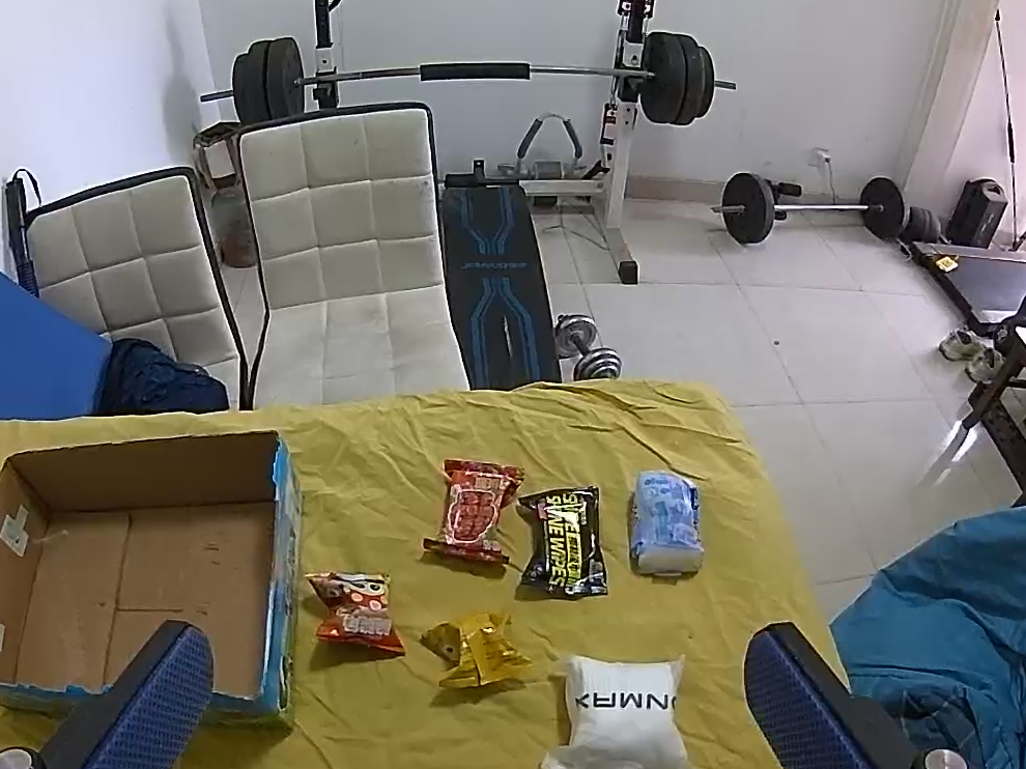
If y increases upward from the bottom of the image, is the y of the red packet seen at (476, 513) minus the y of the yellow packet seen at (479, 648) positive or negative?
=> positive
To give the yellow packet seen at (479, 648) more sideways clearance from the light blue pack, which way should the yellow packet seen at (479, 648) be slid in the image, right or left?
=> left
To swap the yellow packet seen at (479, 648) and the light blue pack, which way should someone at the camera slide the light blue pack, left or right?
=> left
